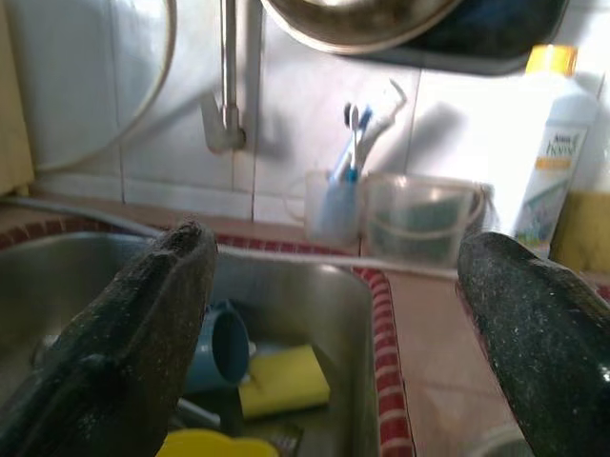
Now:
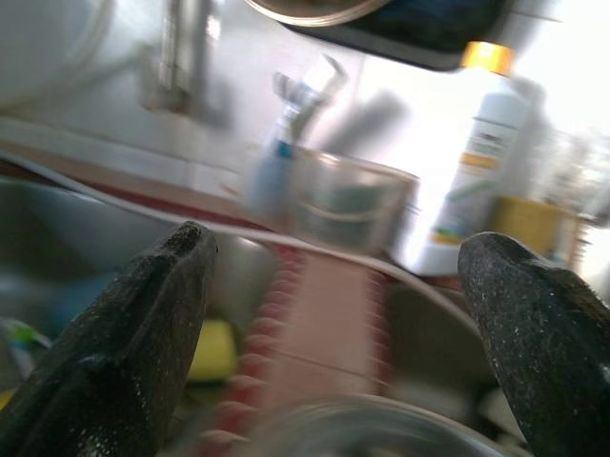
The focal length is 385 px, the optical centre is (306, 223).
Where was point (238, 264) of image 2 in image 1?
[318, 290]
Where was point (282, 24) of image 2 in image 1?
[333, 54]
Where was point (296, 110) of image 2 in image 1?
[360, 136]
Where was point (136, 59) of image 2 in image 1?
[195, 105]
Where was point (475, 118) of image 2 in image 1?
[546, 123]
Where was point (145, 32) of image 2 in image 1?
[203, 79]
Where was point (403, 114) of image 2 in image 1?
[461, 124]
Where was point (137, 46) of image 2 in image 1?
[195, 92]
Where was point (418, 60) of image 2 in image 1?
[472, 70]
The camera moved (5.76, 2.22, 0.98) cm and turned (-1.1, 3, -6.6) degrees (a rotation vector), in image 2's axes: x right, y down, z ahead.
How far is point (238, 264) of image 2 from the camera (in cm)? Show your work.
Same point in image 1: (318, 290)
Lens distortion: small
Without the rotation = (318, 290) rotated by (1.1, -3, 6.6) degrees = (291, 282)
Disparity in x = 291 - 238 = 53 px
Pixels from centre = 291 - 306 = -15 px
Depth = (focal length × move right - pixels from centre × move ahead) / disparity = (385 × 5.76 - (-15) × 0.98) / 53 = (2217.6 - (-14.7)) / 53 = 2232.3 / 53 = 42.1 cm
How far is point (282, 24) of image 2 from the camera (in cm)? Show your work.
Same point in image 1: (333, 54)
Lens distortion: small
Without the rotation = (333, 54) rotated by (1.1, -3, 6.6) degrees = (333, 49)
Disparity in x = 333 - 282 = 51 px
Pixels from centre = 333 - 306 = 27 px
Depth = (focal length × move right - pixels from centre × move ahead) / disparity = (385 × 5.76 - 27 × 0.98) / 51 = (2217.6 - 26.46) / 51 = 2191.14 / 51 = 43.0 cm
